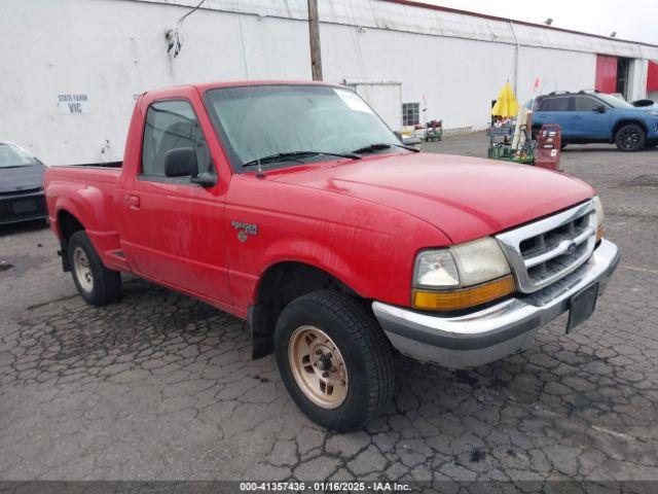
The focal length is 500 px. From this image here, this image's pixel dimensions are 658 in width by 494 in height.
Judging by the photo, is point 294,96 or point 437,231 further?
point 294,96

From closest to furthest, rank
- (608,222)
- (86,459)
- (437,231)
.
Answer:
(437,231), (86,459), (608,222)

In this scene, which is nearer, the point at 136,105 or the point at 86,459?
the point at 86,459

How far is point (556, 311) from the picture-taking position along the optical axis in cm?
240

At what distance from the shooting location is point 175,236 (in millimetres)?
3408

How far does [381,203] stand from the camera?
2318mm

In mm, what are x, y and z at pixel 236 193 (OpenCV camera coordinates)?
(-535, -308, 2893)

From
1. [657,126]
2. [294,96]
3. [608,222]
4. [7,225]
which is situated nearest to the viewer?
[294,96]

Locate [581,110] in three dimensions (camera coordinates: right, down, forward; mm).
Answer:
(7719, -4166, 15227)

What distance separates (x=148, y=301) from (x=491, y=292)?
12.5 feet

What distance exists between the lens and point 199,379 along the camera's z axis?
11.2ft

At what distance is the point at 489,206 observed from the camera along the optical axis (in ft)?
7.72

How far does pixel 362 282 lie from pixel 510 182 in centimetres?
105

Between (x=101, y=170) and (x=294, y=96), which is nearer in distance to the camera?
(x=294, y=96)

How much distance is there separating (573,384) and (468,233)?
5.11 feet

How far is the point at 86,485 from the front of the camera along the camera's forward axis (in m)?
2.47

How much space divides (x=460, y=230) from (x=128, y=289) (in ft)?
14.0

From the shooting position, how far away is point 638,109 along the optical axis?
14352mm

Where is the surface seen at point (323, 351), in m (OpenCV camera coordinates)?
(-0.03, 0.57, 2.71)

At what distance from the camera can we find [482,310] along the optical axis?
7.29 feet

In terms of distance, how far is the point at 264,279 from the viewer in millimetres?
2873

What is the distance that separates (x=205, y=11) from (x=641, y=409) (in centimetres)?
1712

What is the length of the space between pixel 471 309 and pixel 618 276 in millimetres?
3447
